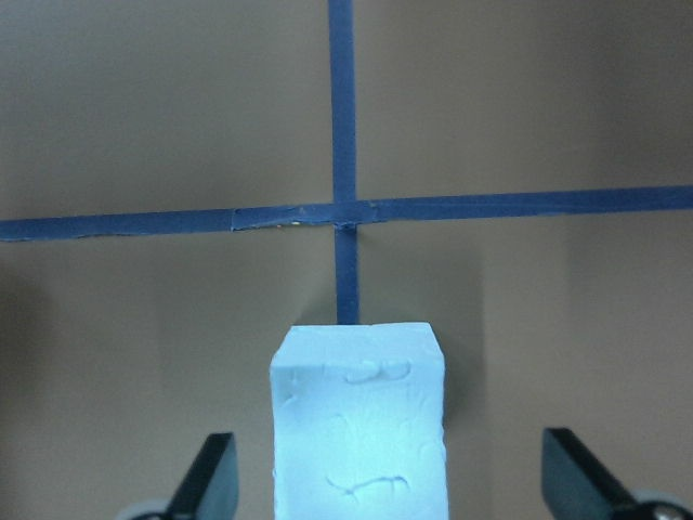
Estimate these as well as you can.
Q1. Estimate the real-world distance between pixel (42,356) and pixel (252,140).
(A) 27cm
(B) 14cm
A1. B

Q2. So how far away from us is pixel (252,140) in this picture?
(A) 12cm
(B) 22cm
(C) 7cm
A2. B

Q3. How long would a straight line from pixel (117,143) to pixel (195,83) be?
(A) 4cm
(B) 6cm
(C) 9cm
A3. A

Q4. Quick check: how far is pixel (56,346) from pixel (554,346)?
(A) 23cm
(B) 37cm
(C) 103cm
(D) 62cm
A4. A

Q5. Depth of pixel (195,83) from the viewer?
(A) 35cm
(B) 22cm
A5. B

